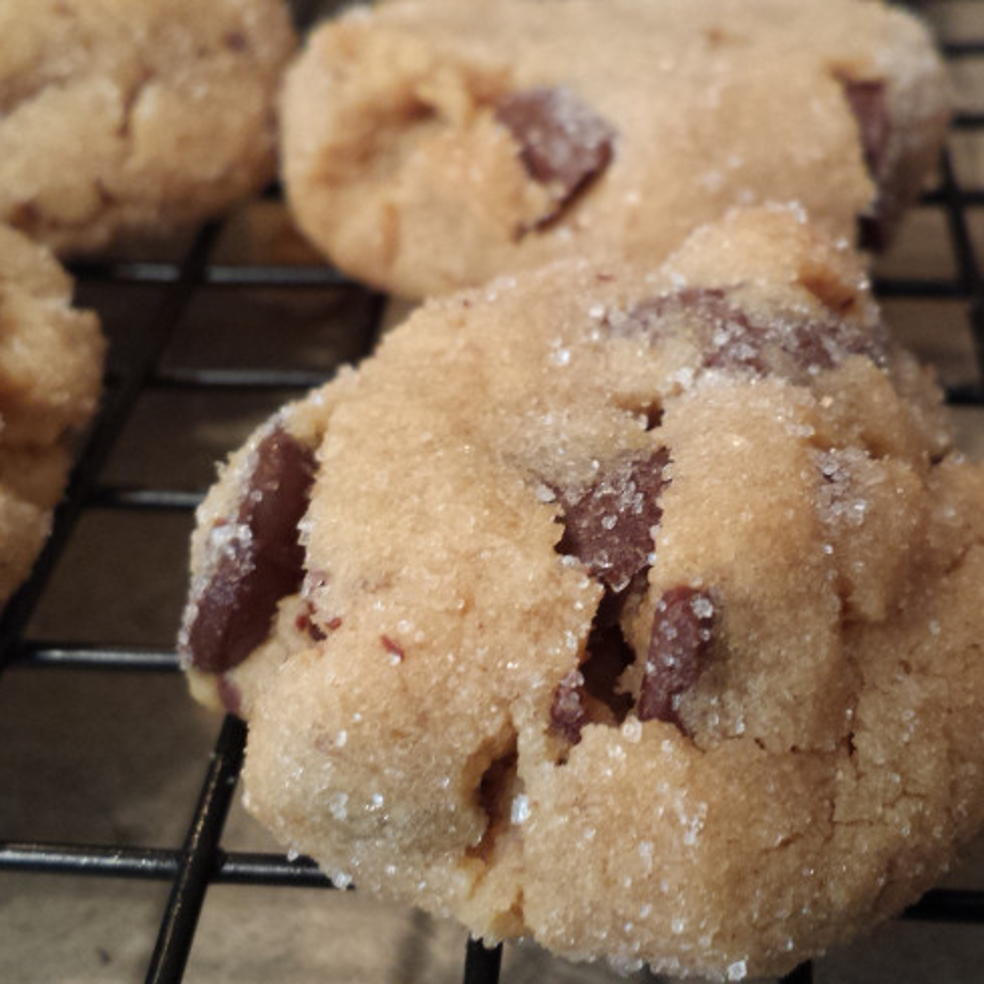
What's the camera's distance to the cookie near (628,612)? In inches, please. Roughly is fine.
roughly 4 inches
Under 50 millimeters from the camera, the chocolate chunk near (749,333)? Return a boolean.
false
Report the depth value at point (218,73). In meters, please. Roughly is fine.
roughly 0.16 meters
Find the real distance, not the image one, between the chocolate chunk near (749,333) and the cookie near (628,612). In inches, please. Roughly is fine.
roughly 1 inch
